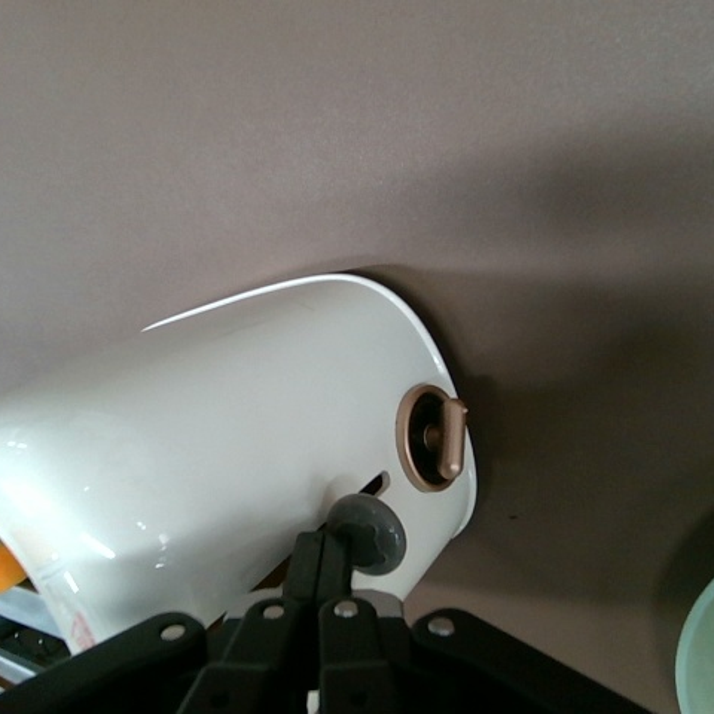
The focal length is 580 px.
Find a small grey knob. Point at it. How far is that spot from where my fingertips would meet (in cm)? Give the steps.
Where the fingertips would meet: at (330, 555), depth ≈ 15.5 cm
Small grey knob: at (366, 533), depth ≈ 15.3 cm
Ahead = object depth − fingertip depth = 15.3 − 15.5 = -0.2 cm
Right of the fingertips ≈ 1.0 cm
Down from the fingertips ≈ -0.6 cm
Distance = √(ahead² + right² + down²) = √((-0.2)² + 1.0² + (-0.6)²) = 1.2 cm
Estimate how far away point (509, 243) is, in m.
0.216
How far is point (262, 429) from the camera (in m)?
0.163
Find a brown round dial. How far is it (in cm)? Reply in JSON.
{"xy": [429, 438], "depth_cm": 20.9}
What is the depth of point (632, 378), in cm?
20.8
